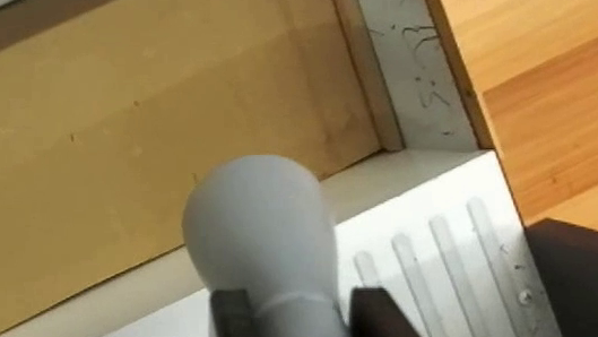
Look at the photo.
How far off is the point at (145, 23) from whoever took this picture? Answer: 0.425 m
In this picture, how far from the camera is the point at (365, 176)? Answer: 0.441 m
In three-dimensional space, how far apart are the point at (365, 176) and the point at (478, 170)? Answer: 0.071 m
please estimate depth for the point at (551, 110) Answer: 0.390 m
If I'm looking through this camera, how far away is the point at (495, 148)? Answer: 0.386 m
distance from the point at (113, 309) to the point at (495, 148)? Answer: 0.187 m
